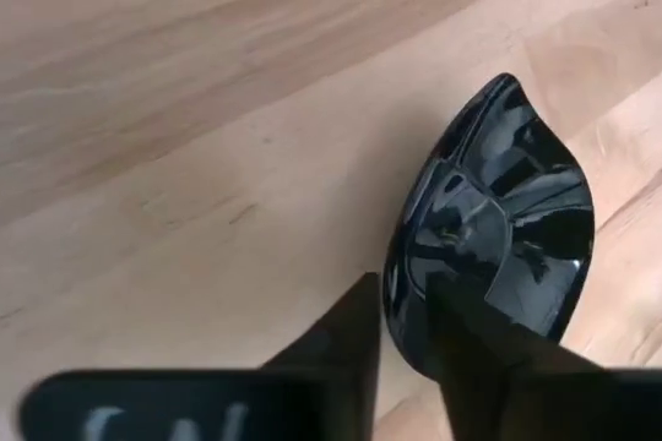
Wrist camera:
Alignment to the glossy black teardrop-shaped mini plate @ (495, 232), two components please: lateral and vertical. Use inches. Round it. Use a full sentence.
The move is 1 inch to the right and 1 inch up.
